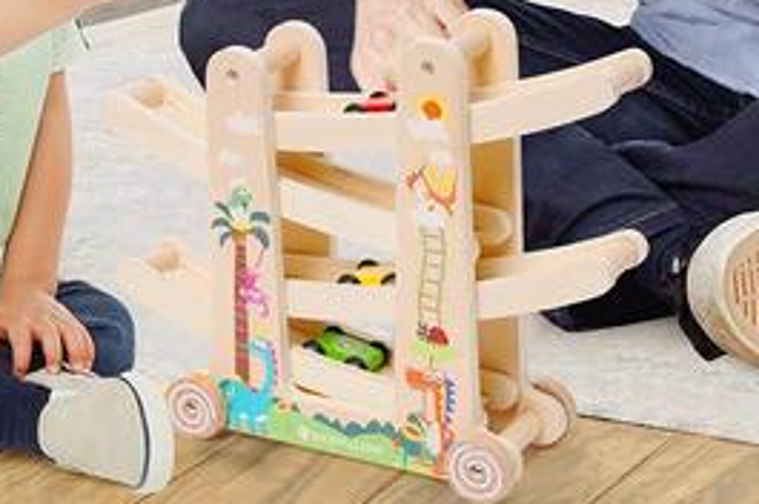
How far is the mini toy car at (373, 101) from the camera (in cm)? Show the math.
Edge pixels: (345, 105), (394, 101)
Actual size ≈ 2.7 cm
Size in the image = √((394 - 345)² + (105 - 101)²) = 49 px
Focal length ≈ 4040 px
Distance from the camera = focal length × actual size / size in the image = 4040 × 2.7 / 49 = 222.6 cm
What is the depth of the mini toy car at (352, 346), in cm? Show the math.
Edge pixels: (309, 337), (389, 362)
Actual size ≈ 4.6 cm
Size in the image = √((389 - 309)² + (362 - 337)²) = 84 px
Distance from the camera = focal length × actual size / size in the image = 4040 × 4.6 / 84 = 221.2 cm
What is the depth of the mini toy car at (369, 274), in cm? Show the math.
Edge pixels: (340, 273), (395, 279)
Actual size ≈ 3.0 cm
Size in the image = √((395 - 340)² + (279 - 273)²) = 55 px
Distance from the camera = focal length × actual size / size in the image = 4040 × 3.0 / 55 = 220.4 cm
